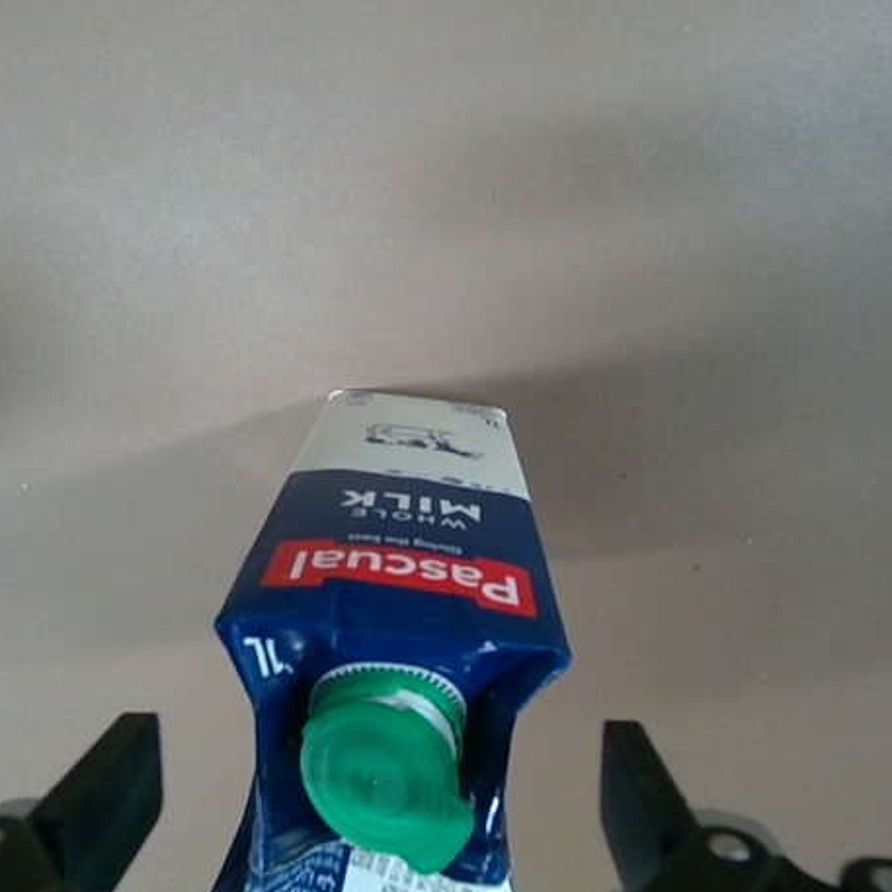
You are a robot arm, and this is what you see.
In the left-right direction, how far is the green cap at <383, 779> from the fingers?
0.2 cm right

